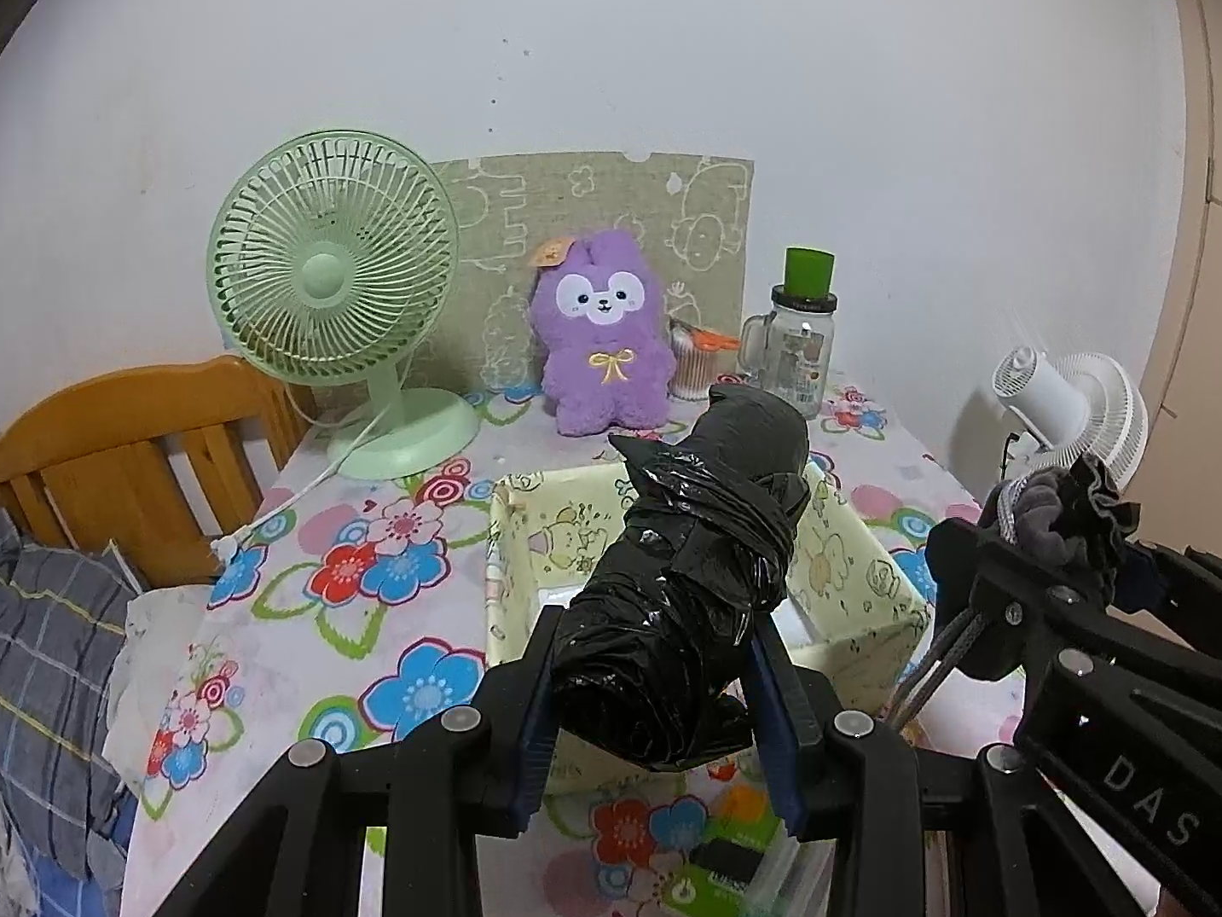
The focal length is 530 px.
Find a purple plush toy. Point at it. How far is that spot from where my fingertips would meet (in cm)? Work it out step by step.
Where the fingertips would meet: at (650, 622), depth ≈ 13.1 cm
Purple plush toy: at (604, 340), depth ≈ 50.4 cm
Forward = object depth − fingertip depth = 50.4 − 13.1 = 37.3 cm
Right of the fingertips ≈ -4.7 cm
Down from the fingertips ≈ -17.8 cm
Straight-line distance = √(forward² + right² + down²) = √(37.3² + (-4.7)² + (-17.8)²) = 41.6 cm
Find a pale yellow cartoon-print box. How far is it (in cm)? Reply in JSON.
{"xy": [850, 571], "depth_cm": 27.1}
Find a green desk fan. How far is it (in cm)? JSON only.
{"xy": [338, 289], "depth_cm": 31.9}
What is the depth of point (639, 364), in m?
0.517
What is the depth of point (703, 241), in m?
0.580
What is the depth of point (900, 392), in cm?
75.8
